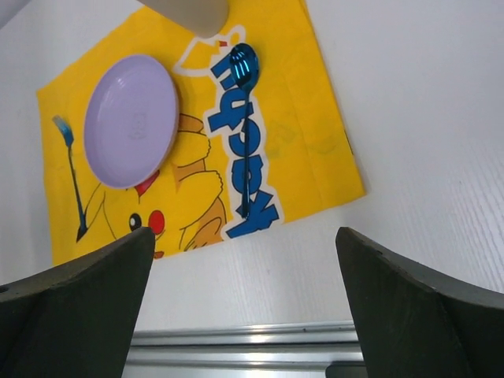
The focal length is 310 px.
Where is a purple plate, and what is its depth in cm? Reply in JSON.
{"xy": [131, 116], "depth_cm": 47.4}
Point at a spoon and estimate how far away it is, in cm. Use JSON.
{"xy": [244, 61], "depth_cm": 35.9}
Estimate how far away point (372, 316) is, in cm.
10.8
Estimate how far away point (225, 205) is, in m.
0.384
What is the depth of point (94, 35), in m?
0.548
